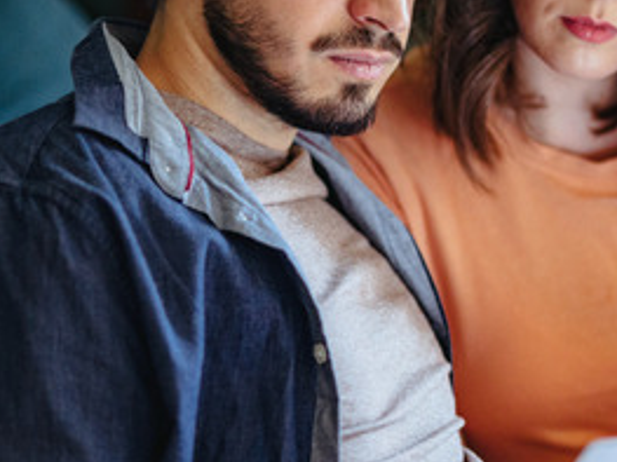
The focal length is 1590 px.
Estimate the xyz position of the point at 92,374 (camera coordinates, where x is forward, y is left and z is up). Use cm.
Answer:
(82, 11, -7)

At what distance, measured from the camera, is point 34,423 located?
797mm

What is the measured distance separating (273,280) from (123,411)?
144 millimetres

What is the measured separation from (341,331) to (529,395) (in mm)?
288

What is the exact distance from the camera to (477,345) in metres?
1.26

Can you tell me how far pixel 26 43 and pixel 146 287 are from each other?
984 millimetres

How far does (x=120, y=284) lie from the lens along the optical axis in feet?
2.79

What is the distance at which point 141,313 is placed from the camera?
85 centimetres

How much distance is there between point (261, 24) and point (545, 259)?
40 cm

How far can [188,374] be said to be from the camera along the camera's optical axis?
2.79 feet

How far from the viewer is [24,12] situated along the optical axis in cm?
180

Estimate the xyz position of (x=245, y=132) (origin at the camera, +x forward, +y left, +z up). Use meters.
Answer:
(1.03, 0.04, 0.06)

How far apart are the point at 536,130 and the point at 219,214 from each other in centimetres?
46

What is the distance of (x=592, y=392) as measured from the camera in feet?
4.19

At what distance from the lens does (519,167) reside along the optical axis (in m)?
1.29

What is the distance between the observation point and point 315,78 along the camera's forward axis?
38.6 inches

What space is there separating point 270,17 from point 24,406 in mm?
300

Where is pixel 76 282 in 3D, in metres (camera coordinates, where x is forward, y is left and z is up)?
(0.83, 0.12, -0.03)
